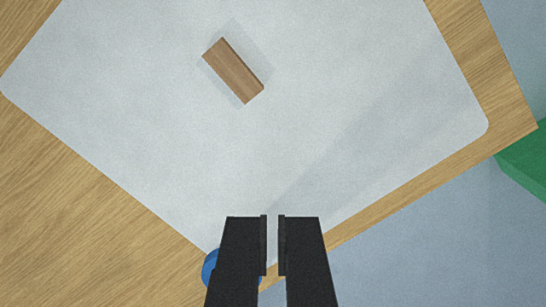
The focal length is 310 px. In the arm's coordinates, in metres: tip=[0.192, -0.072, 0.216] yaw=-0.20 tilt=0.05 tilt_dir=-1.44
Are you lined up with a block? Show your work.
Block: at (233, 71)
Spot straight below the gripper: (269, 75)
Gap right in the picture ≈ -0.037 m
Gap up in the picture ≈ 0.008 m
Picture right, in the arm's axes = (cos(yaw), sin(yaw)) = (cos(-0.20), sin(-0.20)) = (0.980, -0.199)
Picture up, in the arm's axes = (-sin(yaw), cos(yaw)) = (0.199, 0.980)
Move = gap right × picture right + gap up × picture up = -0.037 × (0.980, -0.199) + 0.008 × (0.199, 0.980) = (-0.035, 0.015) m
Goal = tip + move = (0.192, -0.072) + (-0.035, 0.015) = (0.157, -0.057) m
Distance to move = √((-0.035)² + 0.015²) = 0.038 m
Lined up (within 0.02 m)? 0.038 ≥ 0.02, so no
